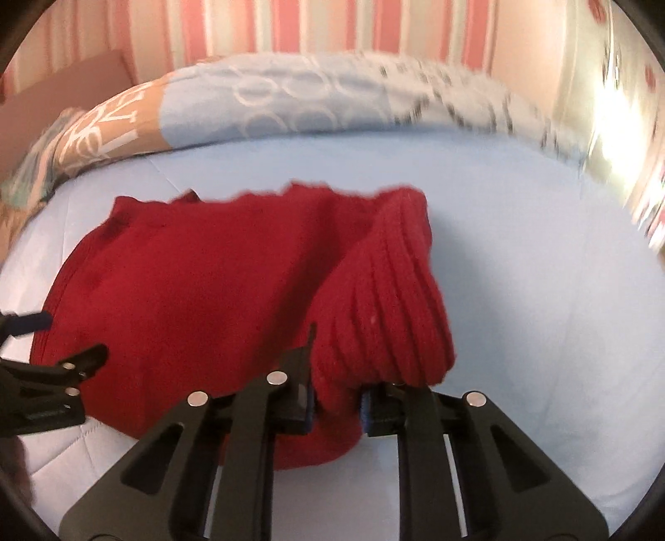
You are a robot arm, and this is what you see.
**Question:** I'd like to know which is nearer the camera: pixel (337,425) or pixel (240,109).
**Answer:** Should be pixel (337,425).

**Question:** Is pixel (145,199) at less than 200 millimeters from the camera?
**Answer:** No

**Question:** What depth does the camera see pixel (368,59) at?
**Answer:** Around 528 millimeters.

**Question:** Need depth of pixel (395,125) from the camera.
**Answer:** That's 446 millimeters.

